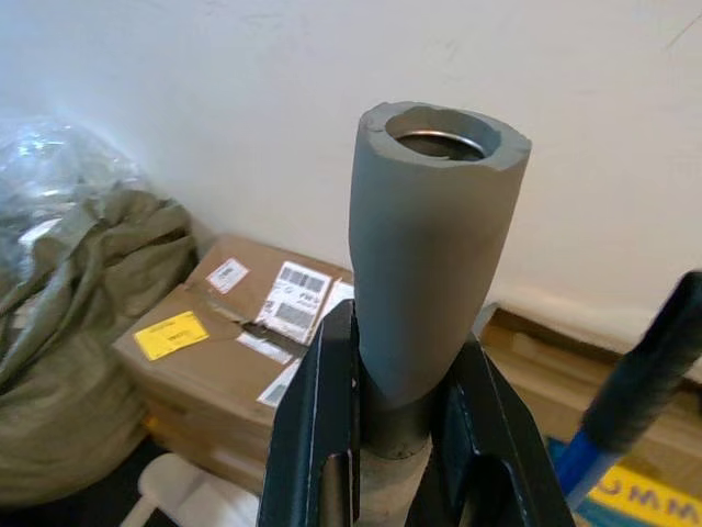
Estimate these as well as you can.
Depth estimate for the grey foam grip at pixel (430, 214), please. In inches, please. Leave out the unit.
2.2
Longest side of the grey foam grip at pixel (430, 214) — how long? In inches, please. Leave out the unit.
1.9
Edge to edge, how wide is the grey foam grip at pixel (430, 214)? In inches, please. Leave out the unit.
0.8
